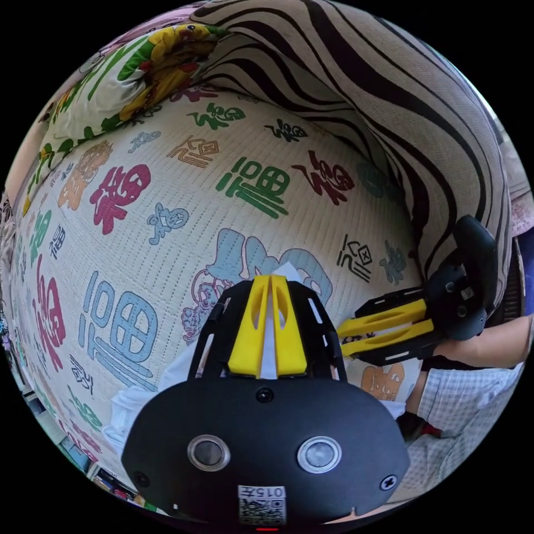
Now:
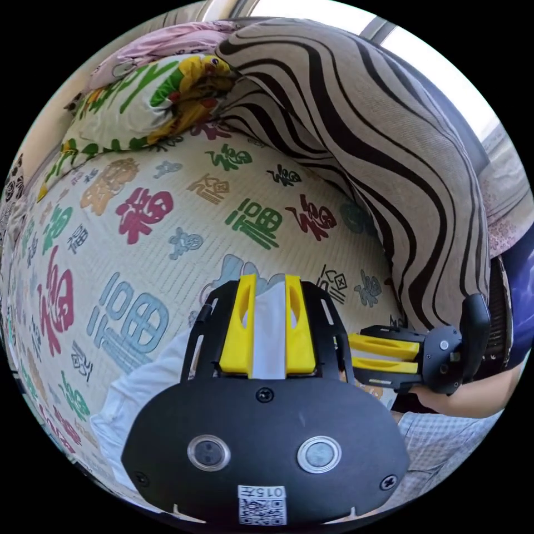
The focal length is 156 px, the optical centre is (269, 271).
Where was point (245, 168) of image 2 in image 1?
[237, 124]
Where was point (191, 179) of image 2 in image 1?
[171, 145]
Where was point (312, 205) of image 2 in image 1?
[324, 163]
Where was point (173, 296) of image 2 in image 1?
[158, 292]
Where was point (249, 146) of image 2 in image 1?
[240, 102]
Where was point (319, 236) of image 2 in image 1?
[336, 199]
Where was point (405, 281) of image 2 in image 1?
[436, 256]
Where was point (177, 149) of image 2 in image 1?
[154, 118]
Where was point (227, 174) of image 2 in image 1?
[215, 133]
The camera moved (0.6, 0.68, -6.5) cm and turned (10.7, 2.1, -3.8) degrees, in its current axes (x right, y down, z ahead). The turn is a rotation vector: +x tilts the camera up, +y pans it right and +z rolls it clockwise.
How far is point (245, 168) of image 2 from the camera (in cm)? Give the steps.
Same point in image 1: (237, 124)
Lens distortion: too large to triangulate
Depth by eye: about 34.7 cm
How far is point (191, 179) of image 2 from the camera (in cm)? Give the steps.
Same point in image 1: (171, 145)
Lens distortion: too large to triangulate
Depth by eye: about 29.4 cm
